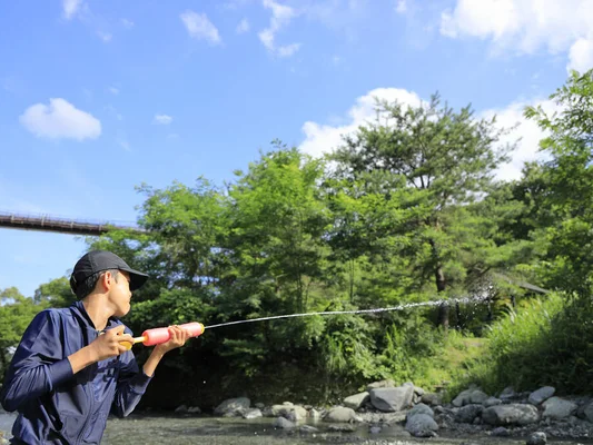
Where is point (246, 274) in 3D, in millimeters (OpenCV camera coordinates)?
(-1648, 1702, 17198)

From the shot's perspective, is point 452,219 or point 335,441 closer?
point 335,441

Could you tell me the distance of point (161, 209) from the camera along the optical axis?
63.3 ft

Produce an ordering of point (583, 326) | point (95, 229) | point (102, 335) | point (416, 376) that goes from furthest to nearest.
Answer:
point (95, 229) > point (416, 376) > point (583, 326) > point (102, 335)

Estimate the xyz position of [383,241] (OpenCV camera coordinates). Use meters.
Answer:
(2.57, 0.58, 15.52)

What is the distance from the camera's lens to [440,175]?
22.3 meters

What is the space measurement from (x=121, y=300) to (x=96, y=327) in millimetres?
157

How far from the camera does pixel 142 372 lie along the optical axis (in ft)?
8.02

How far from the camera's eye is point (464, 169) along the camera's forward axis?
22.6m

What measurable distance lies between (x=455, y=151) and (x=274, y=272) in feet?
37.1

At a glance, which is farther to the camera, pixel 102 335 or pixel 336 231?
pixel 336 231

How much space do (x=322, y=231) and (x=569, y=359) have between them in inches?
287

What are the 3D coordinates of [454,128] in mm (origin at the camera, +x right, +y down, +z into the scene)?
(6904, -4109, 22882)

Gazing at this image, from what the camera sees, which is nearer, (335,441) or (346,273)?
(335,441)

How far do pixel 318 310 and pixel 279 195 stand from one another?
3751 mm

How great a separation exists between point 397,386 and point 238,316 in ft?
17.9

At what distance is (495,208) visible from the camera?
74.0ft

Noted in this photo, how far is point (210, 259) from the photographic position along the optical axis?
19162 millimetres

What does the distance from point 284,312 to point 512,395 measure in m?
6.96

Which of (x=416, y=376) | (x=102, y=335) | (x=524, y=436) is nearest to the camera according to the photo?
(x=102, y=335)

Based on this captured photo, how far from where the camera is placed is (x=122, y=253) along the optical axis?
19.3 meters

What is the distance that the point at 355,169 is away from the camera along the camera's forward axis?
24.3 metres

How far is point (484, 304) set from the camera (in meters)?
21.6
